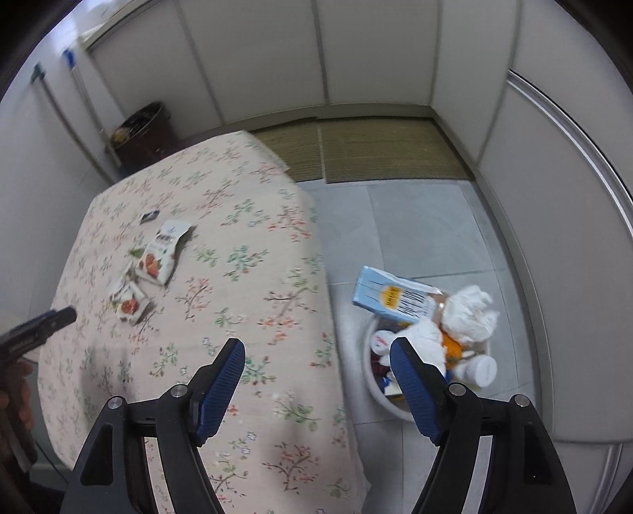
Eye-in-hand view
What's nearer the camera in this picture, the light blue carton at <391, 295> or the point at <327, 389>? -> The point at <327, 389>.
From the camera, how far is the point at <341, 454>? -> Approx. 0.183 metres.
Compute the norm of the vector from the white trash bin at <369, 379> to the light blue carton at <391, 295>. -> Approx. 0.107 metres.
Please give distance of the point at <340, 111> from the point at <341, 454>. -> Approx. 0.979 metres.
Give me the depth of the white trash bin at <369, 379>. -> Approx. 0.275 metres.
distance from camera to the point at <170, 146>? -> Approx. 0.664 metres.
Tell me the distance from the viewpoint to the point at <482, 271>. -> Approx. 0.498 metres.
